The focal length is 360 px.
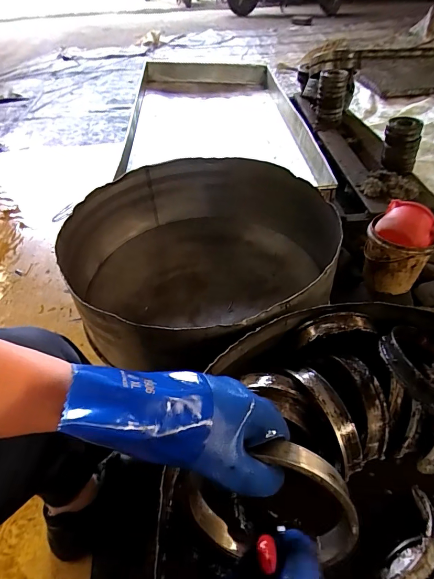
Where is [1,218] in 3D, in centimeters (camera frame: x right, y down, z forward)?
(-91.1, -29.8, 152.8)

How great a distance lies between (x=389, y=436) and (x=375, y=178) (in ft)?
3.149

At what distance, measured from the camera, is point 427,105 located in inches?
76.07

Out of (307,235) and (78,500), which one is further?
(307,235)

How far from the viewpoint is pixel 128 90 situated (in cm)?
244.5

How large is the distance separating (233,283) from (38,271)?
2.476ft

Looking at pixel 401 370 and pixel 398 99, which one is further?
pixel 398 99

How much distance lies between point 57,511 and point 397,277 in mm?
919

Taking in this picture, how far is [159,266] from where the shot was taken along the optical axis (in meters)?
0.979

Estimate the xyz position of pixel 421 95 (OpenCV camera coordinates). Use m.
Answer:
(1.112, -1.055, 1.972)

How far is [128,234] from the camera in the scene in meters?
1.036

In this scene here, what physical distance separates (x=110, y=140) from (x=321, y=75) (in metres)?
1.125

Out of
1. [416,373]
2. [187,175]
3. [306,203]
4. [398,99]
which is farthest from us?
[398,99]

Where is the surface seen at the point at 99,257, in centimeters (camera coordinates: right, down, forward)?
(-31.8, -8.8, 98.3)

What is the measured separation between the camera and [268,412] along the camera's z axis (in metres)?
0.341

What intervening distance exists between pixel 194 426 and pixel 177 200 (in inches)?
32.84

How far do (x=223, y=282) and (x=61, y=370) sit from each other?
0.604 metres

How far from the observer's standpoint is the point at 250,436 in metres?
0.340

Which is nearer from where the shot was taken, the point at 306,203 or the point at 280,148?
the point at 306,203

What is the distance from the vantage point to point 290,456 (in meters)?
0.342

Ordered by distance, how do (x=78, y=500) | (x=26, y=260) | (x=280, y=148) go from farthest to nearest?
(x=280, y=148) → (x=26, y=260) → (x=78, y=500)

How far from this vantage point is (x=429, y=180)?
1426mm

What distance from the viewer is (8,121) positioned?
2.315m
